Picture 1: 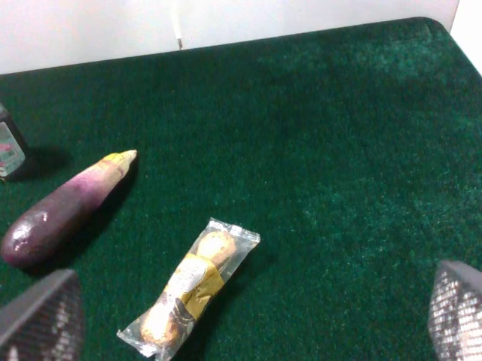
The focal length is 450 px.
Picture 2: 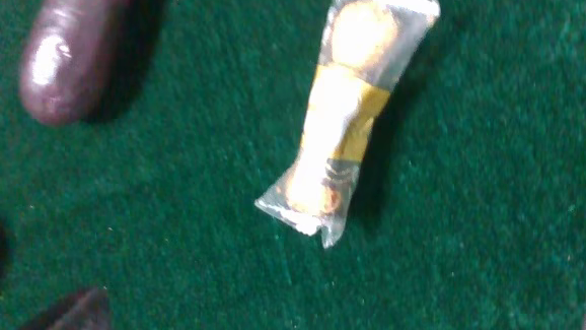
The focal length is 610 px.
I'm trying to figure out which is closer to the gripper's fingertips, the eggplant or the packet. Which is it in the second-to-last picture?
packet
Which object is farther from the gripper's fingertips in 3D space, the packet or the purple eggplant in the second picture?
purple eggplant
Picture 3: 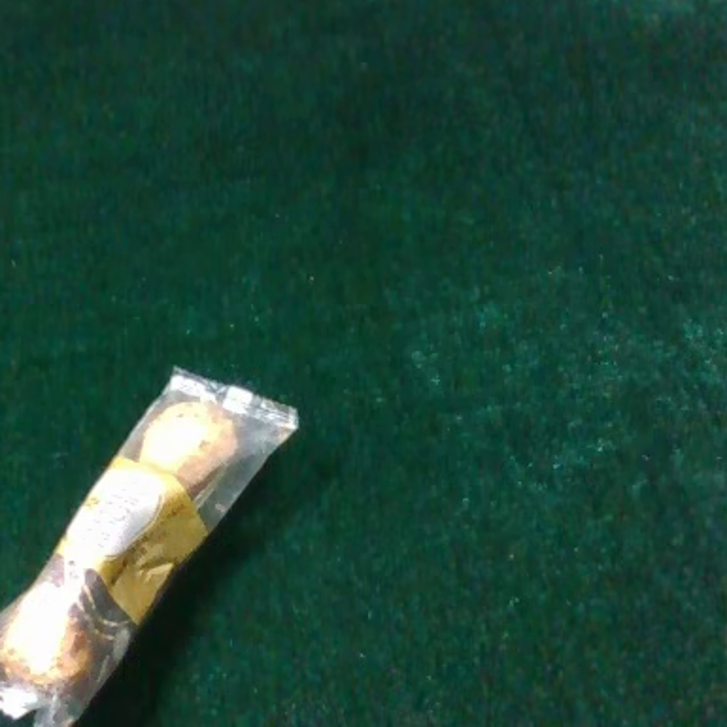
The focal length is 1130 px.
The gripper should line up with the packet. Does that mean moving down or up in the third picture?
down
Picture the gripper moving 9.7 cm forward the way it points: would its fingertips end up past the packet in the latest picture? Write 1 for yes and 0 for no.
0
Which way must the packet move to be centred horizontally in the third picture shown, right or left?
right
